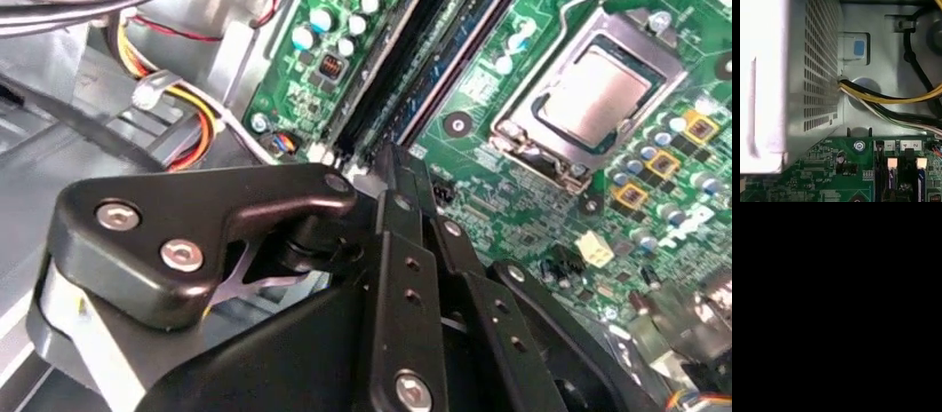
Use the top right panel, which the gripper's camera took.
Am I right that the spot at pixel (926,112) is closer to the camera than the spot at pixel (777,162), or not?
no
How far away from the viewer does the perforated silver power-supply box at (766,45) sit, in mm? Leave out the unit.
66
distance from camera to the spot at pixel (776,27), in mm? Leave out the unit.
66
Tell me how far into the scene the spot at pixel (771,88) sits, measured from the camera. (in mm) Leave out the unit.
66
